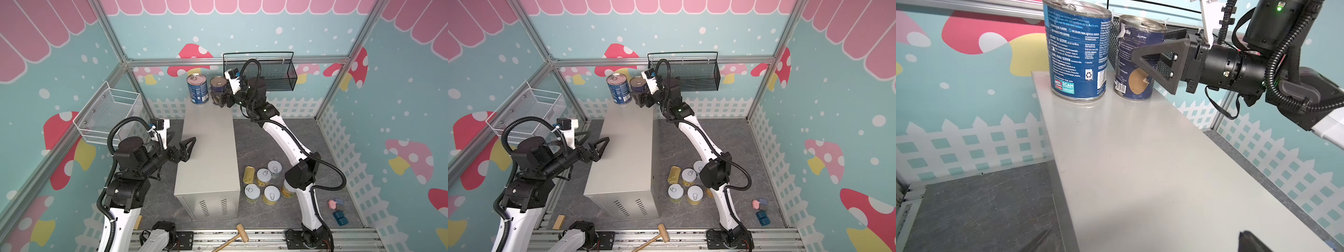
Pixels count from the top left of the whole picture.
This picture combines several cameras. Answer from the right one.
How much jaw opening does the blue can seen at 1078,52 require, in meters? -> Roughly 0.077 meters.
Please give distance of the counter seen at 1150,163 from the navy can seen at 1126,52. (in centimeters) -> approx 16.4 centimeters
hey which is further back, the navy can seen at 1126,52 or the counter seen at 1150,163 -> The navy can is further.
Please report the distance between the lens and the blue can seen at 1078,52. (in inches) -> 9.2 inches.
